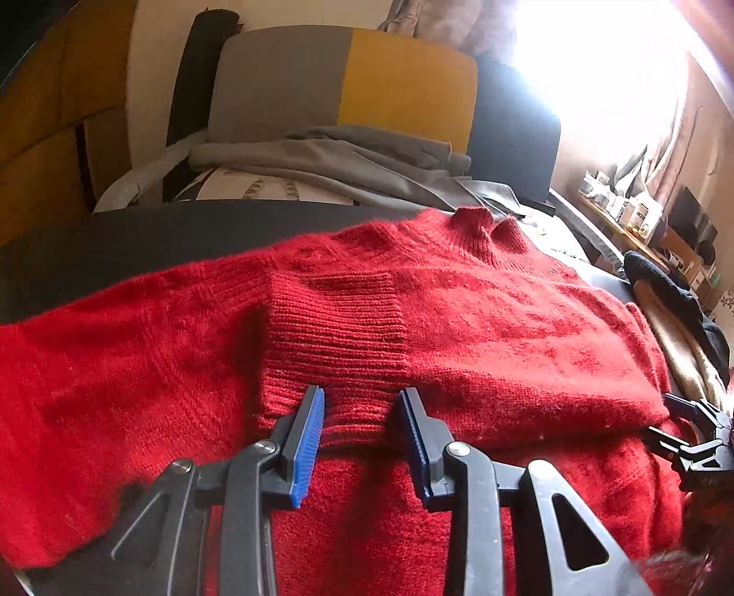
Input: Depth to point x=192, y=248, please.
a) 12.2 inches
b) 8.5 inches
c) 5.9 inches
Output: b) 8.5 inches
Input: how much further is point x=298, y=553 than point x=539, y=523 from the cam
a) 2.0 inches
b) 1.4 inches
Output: b) 1.4 inches
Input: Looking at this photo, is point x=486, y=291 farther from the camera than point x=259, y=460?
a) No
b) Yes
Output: b) Yes
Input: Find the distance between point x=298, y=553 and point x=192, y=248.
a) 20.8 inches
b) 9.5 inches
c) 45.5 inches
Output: b) 9.5 inches
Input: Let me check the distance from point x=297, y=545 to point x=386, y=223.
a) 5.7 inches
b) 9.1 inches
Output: b) 9.1 inches
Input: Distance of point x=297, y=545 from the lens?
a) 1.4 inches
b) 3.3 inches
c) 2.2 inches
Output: b) 3.3 inches
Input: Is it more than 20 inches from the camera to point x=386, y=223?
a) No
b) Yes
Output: a) No
